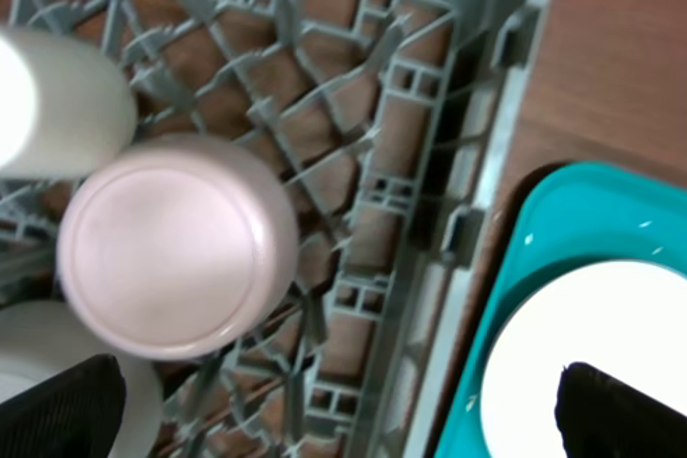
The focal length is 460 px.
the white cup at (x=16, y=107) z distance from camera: 16.6 cm
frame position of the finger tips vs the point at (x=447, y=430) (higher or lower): higher
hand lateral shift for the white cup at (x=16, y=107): left: 11.9 cm
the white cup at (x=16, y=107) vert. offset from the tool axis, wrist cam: up: 3.6 cm
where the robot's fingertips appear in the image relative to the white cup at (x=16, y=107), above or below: below
